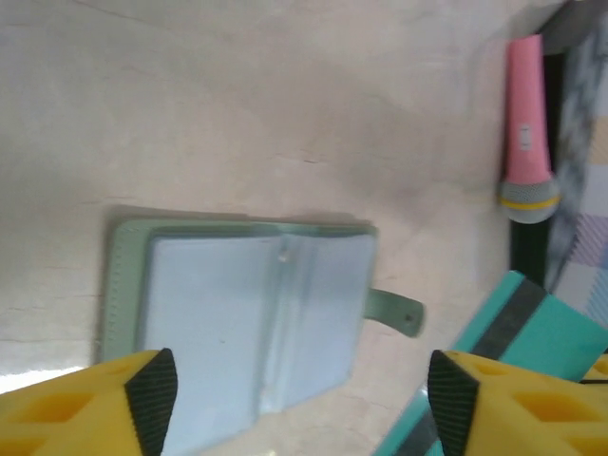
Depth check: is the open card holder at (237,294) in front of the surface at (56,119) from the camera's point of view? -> no
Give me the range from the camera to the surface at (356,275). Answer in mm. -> 234 millimeters
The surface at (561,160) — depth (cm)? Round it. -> 39 centimeters
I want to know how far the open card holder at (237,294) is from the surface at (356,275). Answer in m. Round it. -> 0.10 meters
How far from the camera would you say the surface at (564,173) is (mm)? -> 421 millimeters
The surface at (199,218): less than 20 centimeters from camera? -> yes
